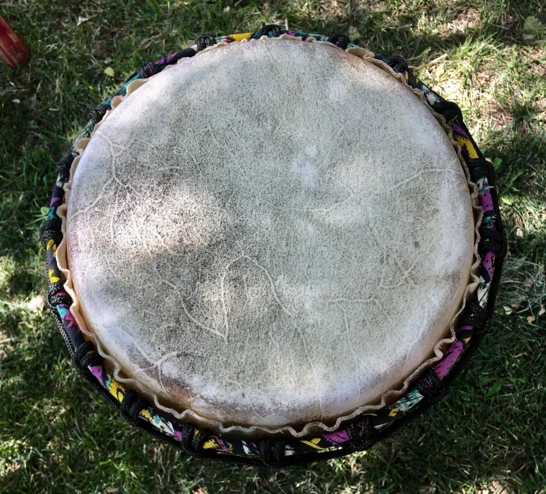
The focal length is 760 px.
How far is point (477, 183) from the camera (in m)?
0.646
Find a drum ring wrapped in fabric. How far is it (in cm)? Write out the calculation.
Pixel: (355, 425)
Endpoints: (73, 363), (503, 232)
Span in pixels = √((503 − 73)² + (363 − 232)²) = 450 px
Physical span ≈ 35.9 cm
Depth = focal length × physical span ÷ span in pixels = 760 × 35.9 ÷ 450 = 60.6 cm
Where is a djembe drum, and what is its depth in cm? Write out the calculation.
Pixel: (274, 248)
Endpoints: (51, 281), (497, 216)
Span in pixels = √((497 − 51)² + (281 − 216)²) = 451 px
Physical span ≈ 34.6 cm
Depth = focal length × physical span ÷ span in pixels = 760 × 34.6 ÷ 451 = 58.3 cm
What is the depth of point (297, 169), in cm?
59.0
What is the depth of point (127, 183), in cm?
59.6
